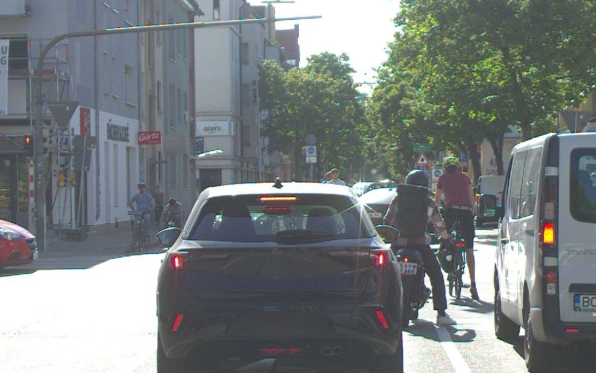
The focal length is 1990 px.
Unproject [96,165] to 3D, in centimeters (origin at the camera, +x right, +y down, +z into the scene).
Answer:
(-602, -62, 5982)

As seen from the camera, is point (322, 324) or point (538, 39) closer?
point (322, 324)

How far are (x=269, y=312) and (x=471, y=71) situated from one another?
55017mm

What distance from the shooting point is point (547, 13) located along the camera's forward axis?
6151 centimetres

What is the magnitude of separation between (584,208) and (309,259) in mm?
2723

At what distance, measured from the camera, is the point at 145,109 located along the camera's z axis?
69.2 meters

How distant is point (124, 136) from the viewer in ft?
211

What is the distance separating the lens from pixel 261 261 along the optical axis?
13.8 metres

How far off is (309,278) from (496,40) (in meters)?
54.6

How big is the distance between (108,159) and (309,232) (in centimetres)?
4220

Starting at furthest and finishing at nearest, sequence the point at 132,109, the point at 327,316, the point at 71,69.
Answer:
the point at 132,109 → the point at 71,69 → the point at 327,316

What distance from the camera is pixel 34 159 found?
187ft

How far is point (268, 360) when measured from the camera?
14.3 metres

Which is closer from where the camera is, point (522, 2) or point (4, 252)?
point (4, 252)

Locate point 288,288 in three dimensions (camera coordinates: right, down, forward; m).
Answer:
(-0.07, 0.70, 13.82)

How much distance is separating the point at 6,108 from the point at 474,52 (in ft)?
63.4

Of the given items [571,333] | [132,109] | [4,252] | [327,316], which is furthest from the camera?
[132,109]

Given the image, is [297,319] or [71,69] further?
[71,69]

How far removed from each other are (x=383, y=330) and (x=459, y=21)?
2004 inches

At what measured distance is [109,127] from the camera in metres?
60.8

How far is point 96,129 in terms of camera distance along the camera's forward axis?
5780 centimetres

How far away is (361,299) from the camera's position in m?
13.9

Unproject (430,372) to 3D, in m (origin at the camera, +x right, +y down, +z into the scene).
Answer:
(1.08, 1.49, 16.14)
